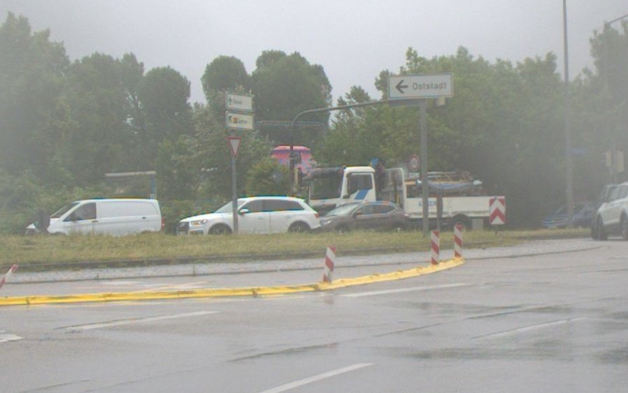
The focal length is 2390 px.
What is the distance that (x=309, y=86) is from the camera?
150ft

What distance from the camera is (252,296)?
2897cm

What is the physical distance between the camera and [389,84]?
150 ft

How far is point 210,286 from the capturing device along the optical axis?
1225 inches

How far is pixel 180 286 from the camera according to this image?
31.1 m

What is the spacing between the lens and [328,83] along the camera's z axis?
45.9m

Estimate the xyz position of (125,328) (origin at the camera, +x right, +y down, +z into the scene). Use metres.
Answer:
(-1.84, 1.27, 23.23)

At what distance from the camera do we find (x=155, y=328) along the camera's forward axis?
23502mm

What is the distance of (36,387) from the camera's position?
56.0 ft

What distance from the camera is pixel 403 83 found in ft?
149
